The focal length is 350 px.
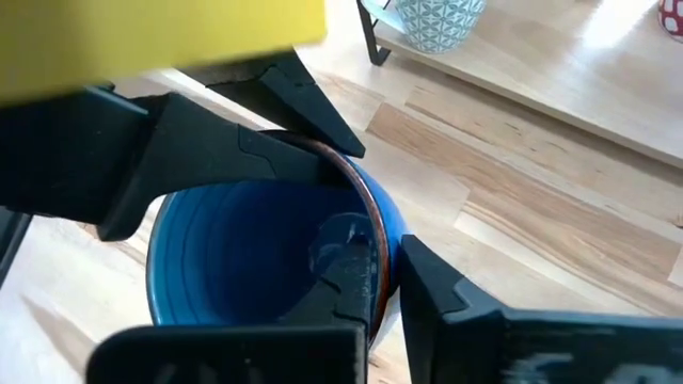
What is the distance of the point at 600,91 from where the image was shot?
0.902 feet

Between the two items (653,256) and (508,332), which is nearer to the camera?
(508,332)

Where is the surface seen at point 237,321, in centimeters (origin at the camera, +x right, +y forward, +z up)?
(-4.3, 13.4, -5.0)

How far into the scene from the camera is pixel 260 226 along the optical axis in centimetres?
14.7

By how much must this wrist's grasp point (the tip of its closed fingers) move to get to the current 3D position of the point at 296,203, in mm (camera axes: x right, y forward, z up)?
(-33, 40, 14)

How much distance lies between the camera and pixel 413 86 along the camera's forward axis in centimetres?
34.1

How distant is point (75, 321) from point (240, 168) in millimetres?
364

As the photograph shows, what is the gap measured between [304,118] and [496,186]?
26.4 centimetres

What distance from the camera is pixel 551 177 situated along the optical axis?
1.011ft

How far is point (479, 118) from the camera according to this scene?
32.7 centimetres

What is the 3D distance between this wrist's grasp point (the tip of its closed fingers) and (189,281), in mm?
73

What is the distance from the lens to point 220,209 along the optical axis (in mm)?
134

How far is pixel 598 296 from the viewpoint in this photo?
0.283 meters

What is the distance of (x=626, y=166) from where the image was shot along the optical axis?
303 mm

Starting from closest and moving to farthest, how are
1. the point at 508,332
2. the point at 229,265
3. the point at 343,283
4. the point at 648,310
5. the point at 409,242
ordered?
the point at 508,332 < the point at 343,283 < the point at 409,242 < the point at 229,265 < the point at 648,310

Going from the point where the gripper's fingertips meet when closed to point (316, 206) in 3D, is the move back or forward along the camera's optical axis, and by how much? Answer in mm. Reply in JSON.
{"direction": "forward", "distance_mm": 42}

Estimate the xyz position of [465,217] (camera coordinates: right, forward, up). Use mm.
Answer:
(105, 309, -22)

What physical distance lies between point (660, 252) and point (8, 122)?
393mm

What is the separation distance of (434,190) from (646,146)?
0.533ft

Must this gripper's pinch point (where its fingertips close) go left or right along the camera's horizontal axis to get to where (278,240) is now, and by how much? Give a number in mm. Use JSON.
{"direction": "left", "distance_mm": 41}

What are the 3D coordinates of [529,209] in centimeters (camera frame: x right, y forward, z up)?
(16.0, 30.4, -1.5)

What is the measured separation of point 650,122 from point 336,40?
11.20 inches

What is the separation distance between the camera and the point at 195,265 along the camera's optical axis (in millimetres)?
130

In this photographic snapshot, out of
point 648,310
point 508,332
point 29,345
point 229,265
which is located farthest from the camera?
point 29,345

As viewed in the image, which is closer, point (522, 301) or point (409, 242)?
point (409, 242)

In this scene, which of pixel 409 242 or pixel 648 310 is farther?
pixel 648 310

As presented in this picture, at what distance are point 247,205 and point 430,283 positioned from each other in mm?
89
